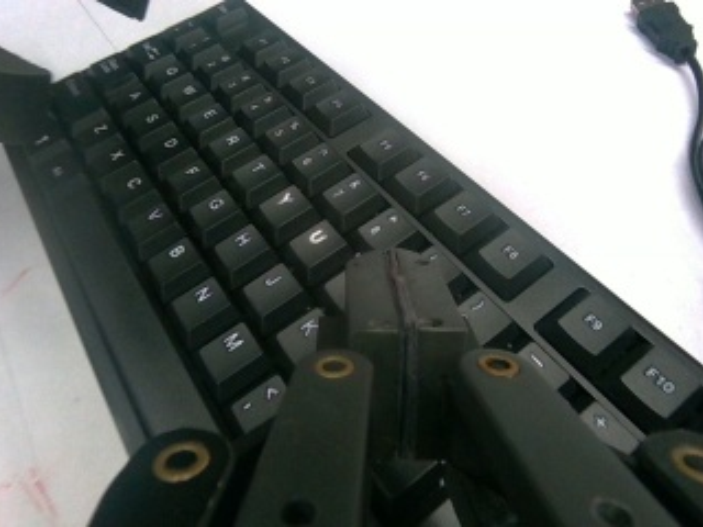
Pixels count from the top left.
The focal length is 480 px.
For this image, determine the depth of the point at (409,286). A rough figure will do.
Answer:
About 9 cm.
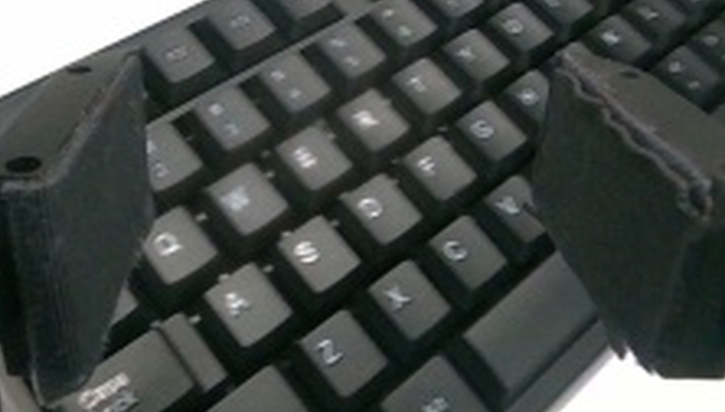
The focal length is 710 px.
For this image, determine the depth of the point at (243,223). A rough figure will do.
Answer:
About 15 cm.
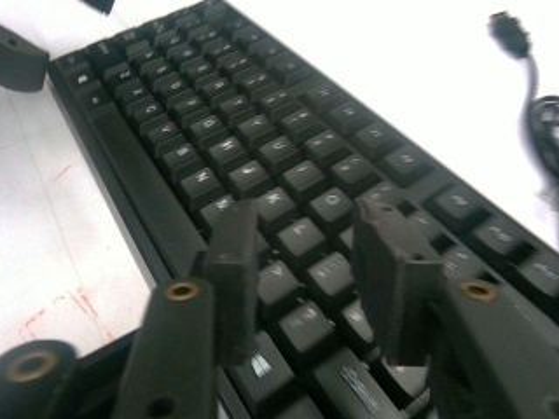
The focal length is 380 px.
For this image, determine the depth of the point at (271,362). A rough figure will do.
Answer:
About 12 cm.
